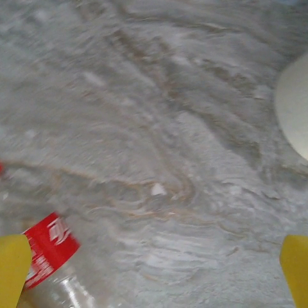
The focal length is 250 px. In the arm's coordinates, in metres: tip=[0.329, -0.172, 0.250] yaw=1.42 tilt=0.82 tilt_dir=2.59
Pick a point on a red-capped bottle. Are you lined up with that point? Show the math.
Red-capped bottle: at (51, 246)
Going straight down, the gripper lands at: (80, 236)
Gap right in the picture ≈ -0.033 m
Gap up in the picture ≈ -0.008 m
Picture right, in the arm's axes = (cos(yaw), sin(yaw)) = (cos(1.42), sin(1.42)) = (0.150, 0.989)
Picture up, in the arm's axes = (-sin(yaw), cos(yaw)) = (-0.989, 0.150)
Move = gap right · picture right + gap up · picture up = -0.033 · (0.150, 0.989) + (-0.008) · (-0.989, 0.150) = (0.003, -0.034) m
New position = tip + move = (0.329, -0.172) + (0.003, -0.034) = (0.332, -0.206) m
Distance to move = √(0.003² + (-0.034)²) = 0.034 m
Lined up (within 0.02 m)? 0.034 ≥ 0.02, so no
